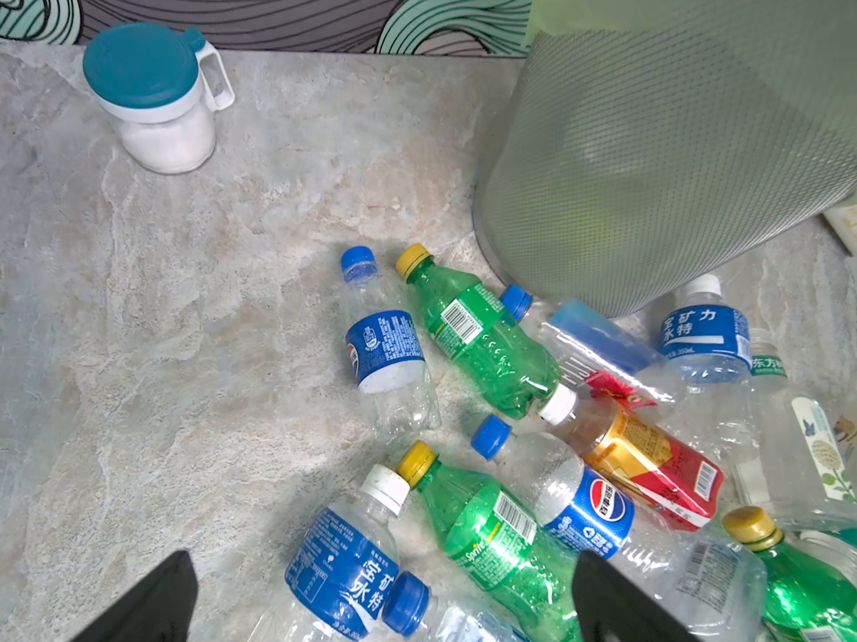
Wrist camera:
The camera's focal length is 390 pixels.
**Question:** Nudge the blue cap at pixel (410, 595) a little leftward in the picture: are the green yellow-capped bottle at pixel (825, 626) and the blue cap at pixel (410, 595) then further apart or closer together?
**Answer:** further apart

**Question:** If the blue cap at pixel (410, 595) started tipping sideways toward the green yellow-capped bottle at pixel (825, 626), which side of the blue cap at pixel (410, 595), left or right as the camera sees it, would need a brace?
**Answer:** right

